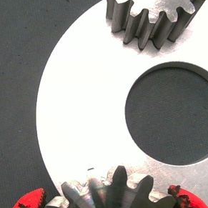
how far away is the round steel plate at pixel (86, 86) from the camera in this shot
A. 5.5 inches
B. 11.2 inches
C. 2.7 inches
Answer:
A
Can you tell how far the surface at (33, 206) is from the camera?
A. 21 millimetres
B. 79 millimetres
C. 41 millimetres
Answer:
B
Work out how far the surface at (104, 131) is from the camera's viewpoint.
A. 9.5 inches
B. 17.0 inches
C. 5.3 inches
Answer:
C
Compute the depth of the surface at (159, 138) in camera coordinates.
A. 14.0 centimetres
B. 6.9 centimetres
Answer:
A
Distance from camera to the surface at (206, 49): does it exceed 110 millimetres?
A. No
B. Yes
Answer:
B
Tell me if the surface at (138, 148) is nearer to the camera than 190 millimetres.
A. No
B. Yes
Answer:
B
